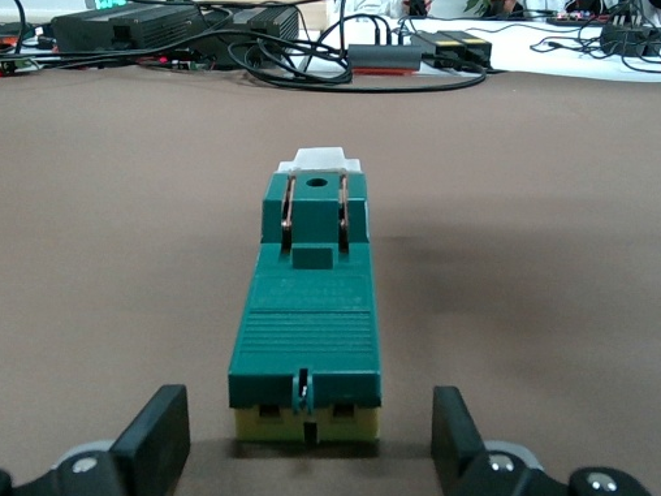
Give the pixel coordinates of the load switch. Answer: column 307, row 313
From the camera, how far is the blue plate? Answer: Not in view
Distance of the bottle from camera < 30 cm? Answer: No bottle in view
